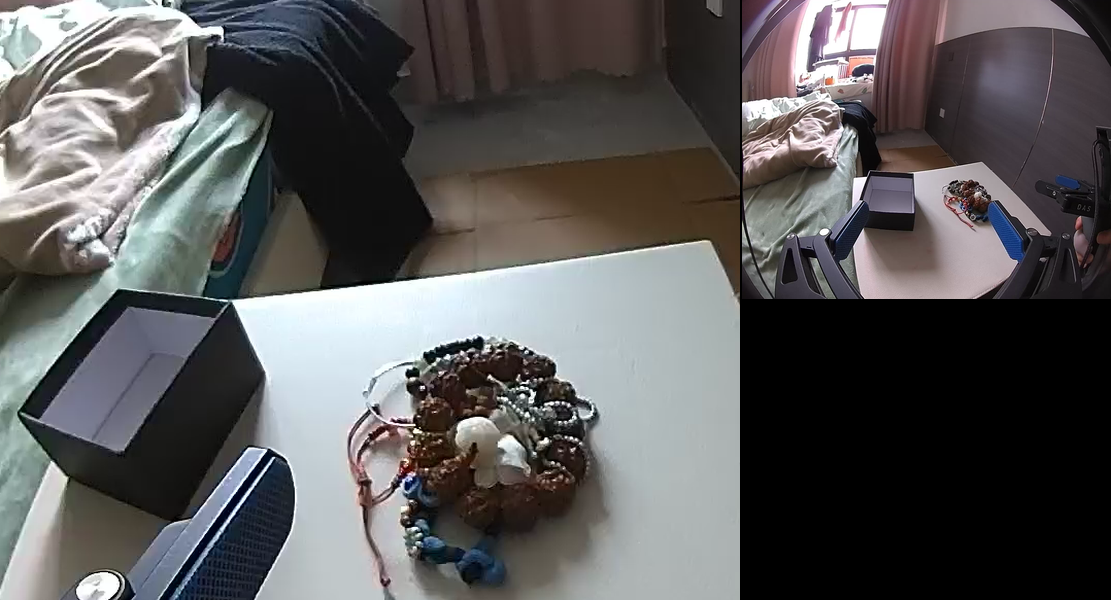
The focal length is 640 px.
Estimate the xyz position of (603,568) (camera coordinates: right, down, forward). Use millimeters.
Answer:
(93, 116, 239)

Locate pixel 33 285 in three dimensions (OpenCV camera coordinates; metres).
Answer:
(-0.340, -0.011, 0.569)

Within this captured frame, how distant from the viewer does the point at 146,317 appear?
41.2 cm

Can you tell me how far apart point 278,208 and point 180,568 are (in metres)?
0.886

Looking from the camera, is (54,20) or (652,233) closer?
(652,233)

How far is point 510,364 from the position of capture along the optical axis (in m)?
0.308

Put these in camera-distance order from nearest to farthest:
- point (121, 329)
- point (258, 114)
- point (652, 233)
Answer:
point (121, 329), point (258, 114), point (652, 233)

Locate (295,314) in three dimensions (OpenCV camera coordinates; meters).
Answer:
(-0.052, 0.010, 0.434)

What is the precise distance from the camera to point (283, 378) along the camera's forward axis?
0.389 m

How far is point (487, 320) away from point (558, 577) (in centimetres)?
17.4

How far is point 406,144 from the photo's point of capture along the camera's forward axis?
1288mm

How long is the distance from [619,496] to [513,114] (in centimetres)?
148.9

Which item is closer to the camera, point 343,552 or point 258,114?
point 343,552

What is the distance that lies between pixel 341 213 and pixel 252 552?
98.7cm

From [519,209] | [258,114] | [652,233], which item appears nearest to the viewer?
[258,114]

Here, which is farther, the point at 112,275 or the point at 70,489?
the point at 112,275

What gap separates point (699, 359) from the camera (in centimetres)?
30.4

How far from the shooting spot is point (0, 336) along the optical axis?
52.2 cm

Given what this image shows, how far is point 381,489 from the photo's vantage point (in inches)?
12.11

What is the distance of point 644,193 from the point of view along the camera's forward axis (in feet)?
3.929

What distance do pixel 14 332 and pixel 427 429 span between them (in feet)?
1.394

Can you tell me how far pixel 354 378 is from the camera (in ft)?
1.227

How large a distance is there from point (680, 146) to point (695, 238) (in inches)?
14.86
